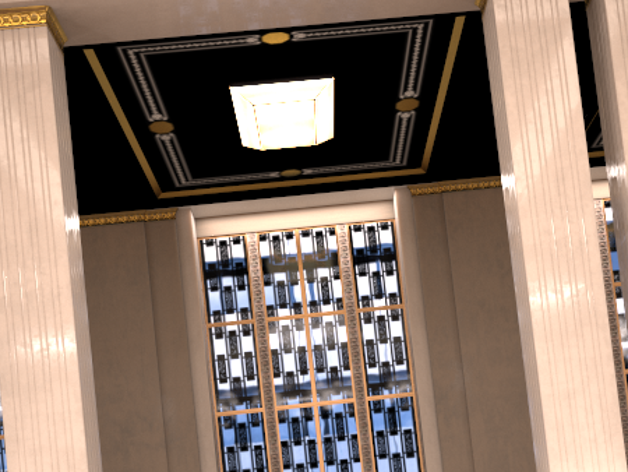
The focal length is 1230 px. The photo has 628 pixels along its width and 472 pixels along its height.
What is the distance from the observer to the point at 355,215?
18.9 metres

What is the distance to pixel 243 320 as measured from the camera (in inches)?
730

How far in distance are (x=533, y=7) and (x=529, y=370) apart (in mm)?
3335

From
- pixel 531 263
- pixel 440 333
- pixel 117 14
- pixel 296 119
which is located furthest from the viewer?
pixel 440 333

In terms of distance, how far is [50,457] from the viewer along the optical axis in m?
10.8

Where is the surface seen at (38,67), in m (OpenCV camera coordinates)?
(-2.47, -1.47, 11.68)

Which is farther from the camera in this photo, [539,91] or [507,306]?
[507,306]

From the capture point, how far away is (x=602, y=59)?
39.4 ft

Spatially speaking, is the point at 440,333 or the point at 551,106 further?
the point at 440,333

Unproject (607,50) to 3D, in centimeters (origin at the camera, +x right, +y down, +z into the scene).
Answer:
(274, -170, 1178)

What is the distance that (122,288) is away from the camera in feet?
59.1

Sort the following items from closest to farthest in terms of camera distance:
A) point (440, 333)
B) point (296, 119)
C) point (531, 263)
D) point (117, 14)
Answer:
point (531, 263) < point (117, 14) < point (296, 119) < point (440, 333)

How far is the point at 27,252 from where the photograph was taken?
36.9 feet

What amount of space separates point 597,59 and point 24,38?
17.5 ft

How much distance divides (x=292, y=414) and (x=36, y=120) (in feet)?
25.8

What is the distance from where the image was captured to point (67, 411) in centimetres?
1089

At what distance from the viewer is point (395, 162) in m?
17.7

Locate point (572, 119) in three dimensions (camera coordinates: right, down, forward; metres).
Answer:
(2.37, -1.05, 11.49)

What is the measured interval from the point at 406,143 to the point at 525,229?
5853 mm

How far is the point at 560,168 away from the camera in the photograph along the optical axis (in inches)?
448

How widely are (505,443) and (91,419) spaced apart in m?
7.89

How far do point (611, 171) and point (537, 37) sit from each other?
143cm

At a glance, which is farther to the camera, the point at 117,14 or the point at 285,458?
the point at 285,458
